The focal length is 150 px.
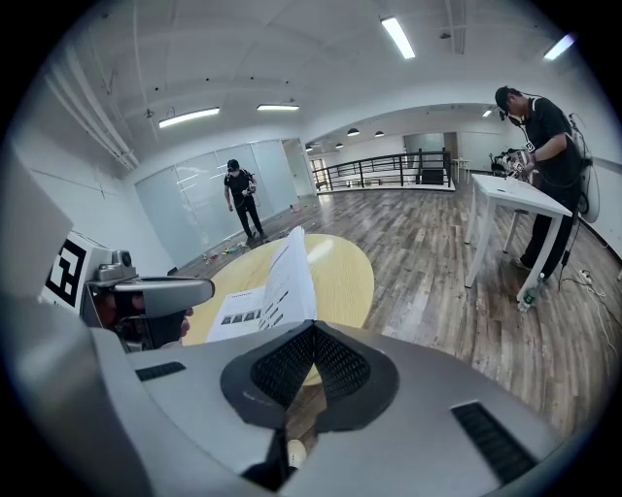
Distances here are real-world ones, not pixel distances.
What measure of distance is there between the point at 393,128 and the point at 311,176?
3.329 m

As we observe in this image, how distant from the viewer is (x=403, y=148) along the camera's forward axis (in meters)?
3.725

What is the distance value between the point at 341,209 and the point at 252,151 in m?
3.214

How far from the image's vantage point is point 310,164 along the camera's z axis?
5179 mm

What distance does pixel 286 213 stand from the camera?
14.663 feet

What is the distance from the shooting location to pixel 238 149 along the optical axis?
3.400m

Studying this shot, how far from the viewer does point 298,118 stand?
434.3cm

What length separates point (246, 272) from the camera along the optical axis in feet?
1.638

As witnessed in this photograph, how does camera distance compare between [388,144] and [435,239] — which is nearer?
[435,239]

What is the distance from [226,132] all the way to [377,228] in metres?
4.511

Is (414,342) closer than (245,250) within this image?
Yes

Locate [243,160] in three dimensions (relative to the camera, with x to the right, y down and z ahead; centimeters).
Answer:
(-204.2, -263.4, 359.8)

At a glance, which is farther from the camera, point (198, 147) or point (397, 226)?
point (198, 147)

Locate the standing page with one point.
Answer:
[287,278]

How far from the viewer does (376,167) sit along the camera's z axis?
4129mm

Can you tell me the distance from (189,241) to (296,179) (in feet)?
14.236

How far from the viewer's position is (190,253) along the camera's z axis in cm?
314.0

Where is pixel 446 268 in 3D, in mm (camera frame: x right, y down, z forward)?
(1218, 151, 1088)
